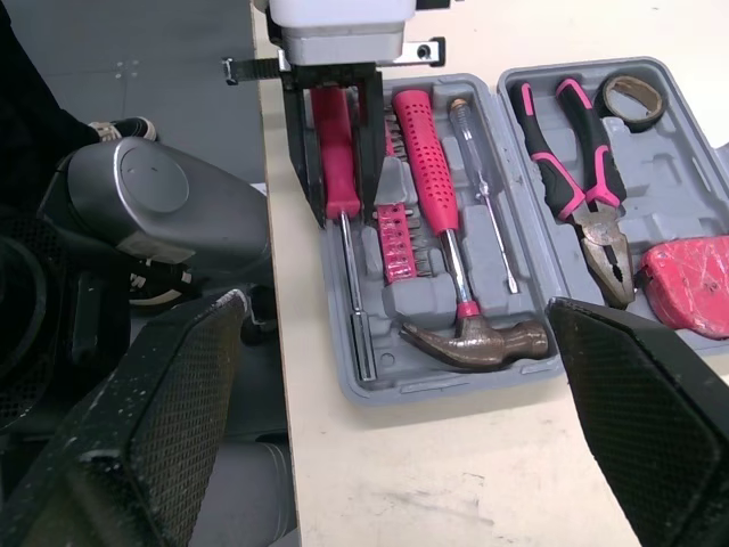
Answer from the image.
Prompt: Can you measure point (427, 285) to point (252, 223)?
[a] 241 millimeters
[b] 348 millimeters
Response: [a]

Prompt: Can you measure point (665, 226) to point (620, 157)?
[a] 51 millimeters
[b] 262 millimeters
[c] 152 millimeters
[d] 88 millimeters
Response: [a]

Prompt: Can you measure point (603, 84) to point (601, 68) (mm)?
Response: 10 millimeters

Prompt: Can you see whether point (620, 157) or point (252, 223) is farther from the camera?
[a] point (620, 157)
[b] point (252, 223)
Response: [b]

